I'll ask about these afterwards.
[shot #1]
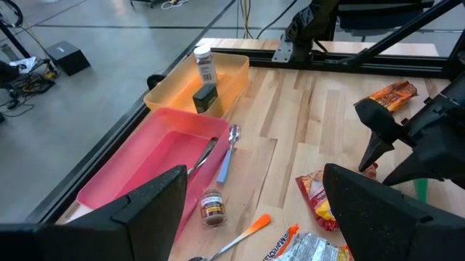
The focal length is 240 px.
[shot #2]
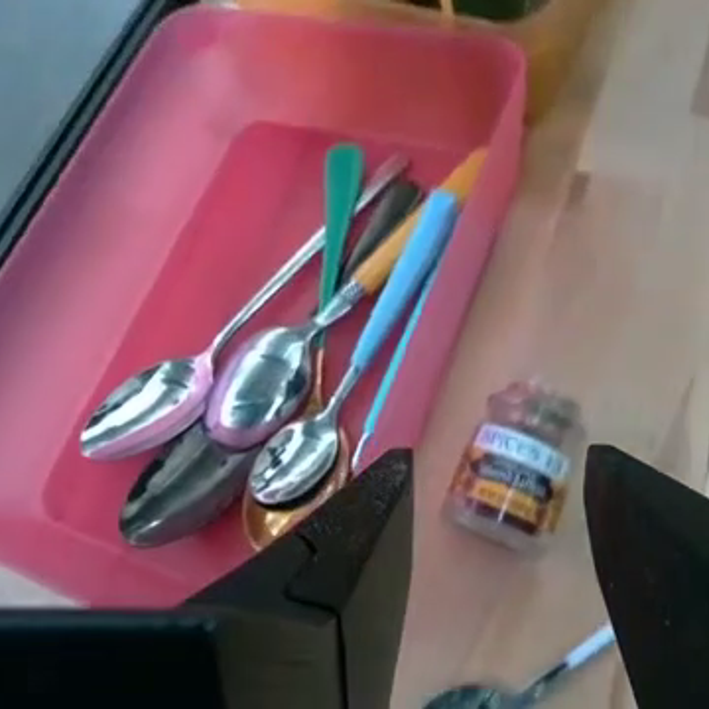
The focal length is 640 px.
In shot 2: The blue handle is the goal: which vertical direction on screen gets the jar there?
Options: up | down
up

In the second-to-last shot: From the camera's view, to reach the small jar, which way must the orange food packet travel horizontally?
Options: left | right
left

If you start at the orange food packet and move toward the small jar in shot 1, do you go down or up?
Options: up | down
down

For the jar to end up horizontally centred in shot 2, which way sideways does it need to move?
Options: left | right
left

